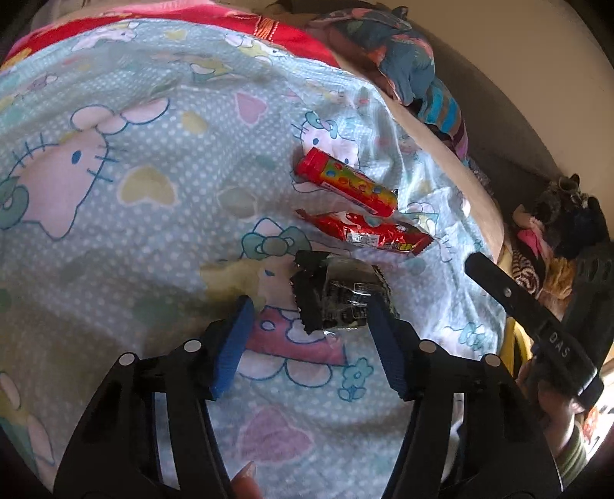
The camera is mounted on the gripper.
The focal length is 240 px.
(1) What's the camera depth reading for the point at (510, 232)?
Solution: I'd estimate 98.0 cm.
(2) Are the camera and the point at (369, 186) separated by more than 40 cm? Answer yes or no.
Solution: No
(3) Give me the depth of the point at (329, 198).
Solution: That's 19.1 cm.
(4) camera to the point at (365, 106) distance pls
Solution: Around 37.8 cm.
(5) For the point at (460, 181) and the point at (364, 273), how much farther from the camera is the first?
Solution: Around 52.0 cm, I think.
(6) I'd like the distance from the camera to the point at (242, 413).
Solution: Close to 7.2 cm.
